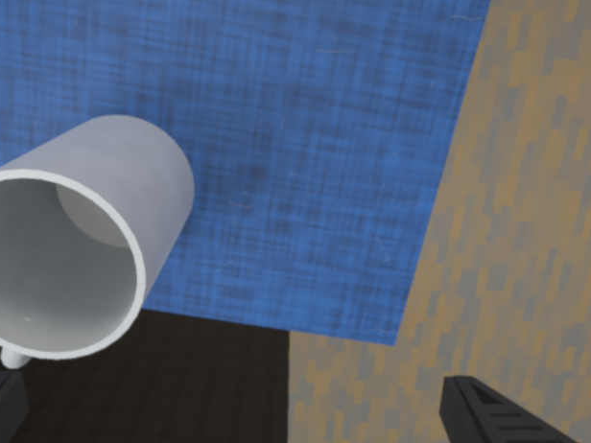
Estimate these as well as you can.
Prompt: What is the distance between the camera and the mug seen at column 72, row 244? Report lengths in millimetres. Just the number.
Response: 289

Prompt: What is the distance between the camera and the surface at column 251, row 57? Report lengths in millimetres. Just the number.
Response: 276

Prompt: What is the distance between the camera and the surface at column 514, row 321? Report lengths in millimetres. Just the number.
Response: 1299

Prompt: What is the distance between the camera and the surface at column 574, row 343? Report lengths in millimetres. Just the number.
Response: 1321

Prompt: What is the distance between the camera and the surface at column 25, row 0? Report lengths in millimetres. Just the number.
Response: 266

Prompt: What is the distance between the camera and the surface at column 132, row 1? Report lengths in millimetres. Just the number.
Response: 267

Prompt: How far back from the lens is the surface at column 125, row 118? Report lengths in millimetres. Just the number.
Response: 280

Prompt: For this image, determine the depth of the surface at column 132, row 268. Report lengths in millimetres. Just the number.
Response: 279

